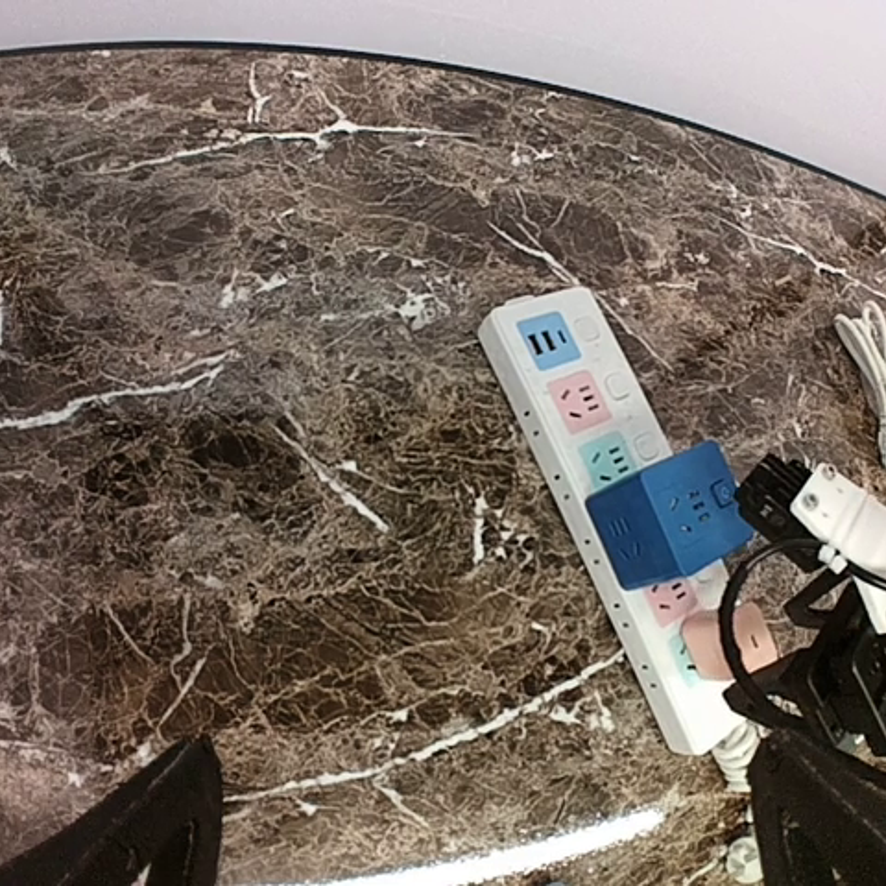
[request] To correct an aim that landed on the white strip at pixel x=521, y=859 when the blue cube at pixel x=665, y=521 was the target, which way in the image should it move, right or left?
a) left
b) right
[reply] b)
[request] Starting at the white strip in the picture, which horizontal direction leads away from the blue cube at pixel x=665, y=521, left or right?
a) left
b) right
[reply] a)
